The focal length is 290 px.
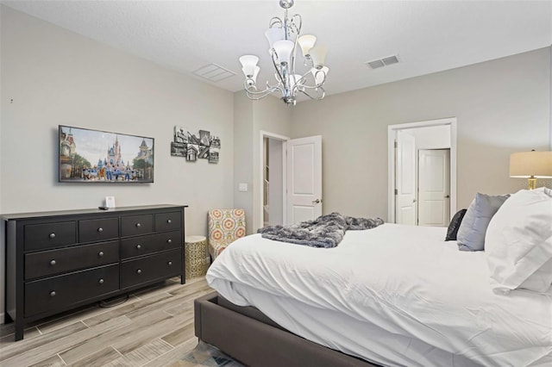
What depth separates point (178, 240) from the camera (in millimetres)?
3430

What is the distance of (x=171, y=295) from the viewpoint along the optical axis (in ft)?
10.2

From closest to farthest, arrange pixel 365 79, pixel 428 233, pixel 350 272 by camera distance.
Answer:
1. pixel 350 272
2. pixel 428 233
3. pixel 365 79

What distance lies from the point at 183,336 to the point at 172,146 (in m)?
2.36

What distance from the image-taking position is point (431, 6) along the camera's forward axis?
239 centimetres

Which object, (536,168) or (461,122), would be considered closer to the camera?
(536,168)

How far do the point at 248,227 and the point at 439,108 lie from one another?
3169 mm

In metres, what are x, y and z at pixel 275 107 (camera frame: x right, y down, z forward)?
(-0.01, -1.30, 4.87)

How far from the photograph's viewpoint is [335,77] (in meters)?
4.00

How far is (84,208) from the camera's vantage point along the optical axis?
116 inches

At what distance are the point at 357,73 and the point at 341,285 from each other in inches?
126

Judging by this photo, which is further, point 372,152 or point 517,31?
point 372,152

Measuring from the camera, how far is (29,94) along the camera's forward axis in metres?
2.60

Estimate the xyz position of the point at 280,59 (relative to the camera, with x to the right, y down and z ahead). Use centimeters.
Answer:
(3, -89, 205)

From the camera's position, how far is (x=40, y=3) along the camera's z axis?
2.42m

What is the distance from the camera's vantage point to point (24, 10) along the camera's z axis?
2.52 m

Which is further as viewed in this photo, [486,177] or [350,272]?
[486,177]

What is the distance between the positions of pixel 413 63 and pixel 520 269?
121 inches

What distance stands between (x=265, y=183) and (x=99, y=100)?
413cm

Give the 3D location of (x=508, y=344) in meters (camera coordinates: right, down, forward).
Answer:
(0.86, 0.59, 1.05)

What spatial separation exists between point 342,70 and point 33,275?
3863 mm

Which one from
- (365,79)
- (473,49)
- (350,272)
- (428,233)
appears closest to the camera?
(350,272)

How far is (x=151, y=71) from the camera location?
356 cm
